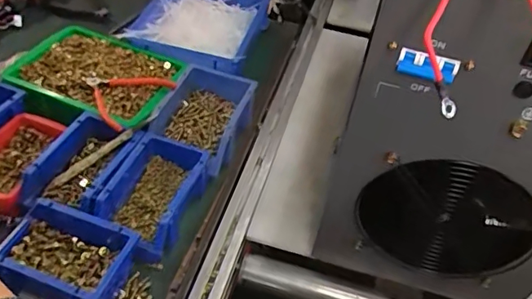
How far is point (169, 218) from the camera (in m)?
0.666
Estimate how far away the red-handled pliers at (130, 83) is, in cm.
79.1
